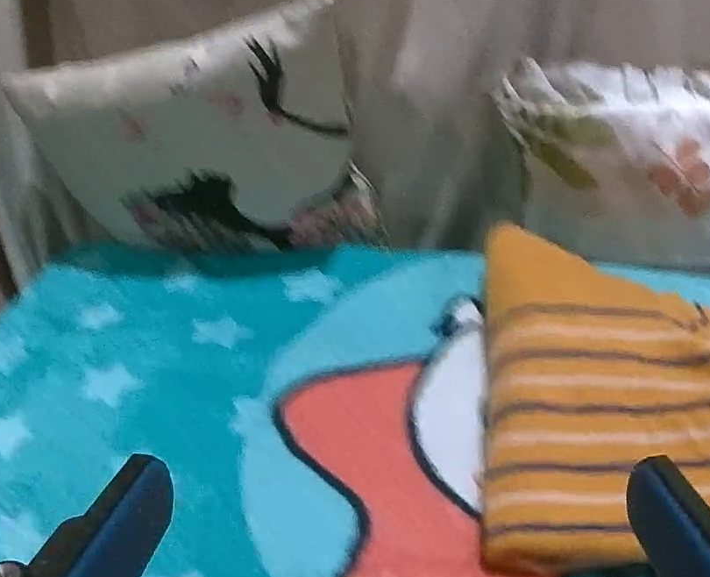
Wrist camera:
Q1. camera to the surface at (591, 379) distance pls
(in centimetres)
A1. 32.8

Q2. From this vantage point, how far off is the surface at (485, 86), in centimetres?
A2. 48.9

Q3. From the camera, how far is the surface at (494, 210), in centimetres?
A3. 57.7

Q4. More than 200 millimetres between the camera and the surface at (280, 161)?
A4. Yes

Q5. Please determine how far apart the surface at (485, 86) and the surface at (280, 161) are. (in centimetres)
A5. 21.0

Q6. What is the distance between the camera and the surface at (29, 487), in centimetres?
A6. 34.9

